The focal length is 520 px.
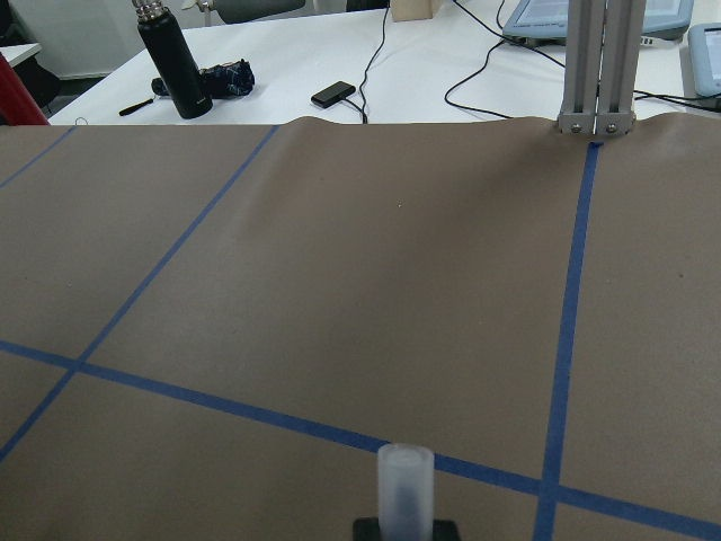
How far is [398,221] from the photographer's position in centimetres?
50.9

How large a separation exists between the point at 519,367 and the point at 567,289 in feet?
0.273

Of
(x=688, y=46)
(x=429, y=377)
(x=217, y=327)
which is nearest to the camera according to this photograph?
(x=429, y=377)

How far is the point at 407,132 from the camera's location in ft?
2.038

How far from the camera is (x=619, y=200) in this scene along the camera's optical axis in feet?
1.511

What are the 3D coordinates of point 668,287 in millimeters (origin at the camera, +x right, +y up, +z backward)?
(228, -14, -385)

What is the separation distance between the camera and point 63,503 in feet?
1.221

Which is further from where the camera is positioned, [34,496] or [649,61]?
[649,61]

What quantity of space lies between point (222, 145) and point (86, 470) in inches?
17.66

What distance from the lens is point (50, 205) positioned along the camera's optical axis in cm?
69.6

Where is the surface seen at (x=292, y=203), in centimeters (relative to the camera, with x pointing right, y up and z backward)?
(-7.5, 7.2, -57.2)

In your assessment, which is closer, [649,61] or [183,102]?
[649,61]

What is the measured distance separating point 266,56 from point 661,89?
2.698ft

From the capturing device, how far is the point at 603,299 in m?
0.391

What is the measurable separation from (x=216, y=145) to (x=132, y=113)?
55.1 centimetres

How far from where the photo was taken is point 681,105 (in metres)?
0.709

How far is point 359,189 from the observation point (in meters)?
0.560

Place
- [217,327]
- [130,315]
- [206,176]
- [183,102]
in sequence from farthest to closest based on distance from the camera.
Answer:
[183,102], [206,176], [130,315], [217,327]

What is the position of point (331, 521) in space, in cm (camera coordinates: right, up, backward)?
(-1.8, -15.6, -32.2)

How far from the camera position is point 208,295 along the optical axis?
0.495m

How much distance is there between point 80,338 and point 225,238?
6.65 inches

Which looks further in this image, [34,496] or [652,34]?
[652,34]

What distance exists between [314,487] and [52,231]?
50.6cm
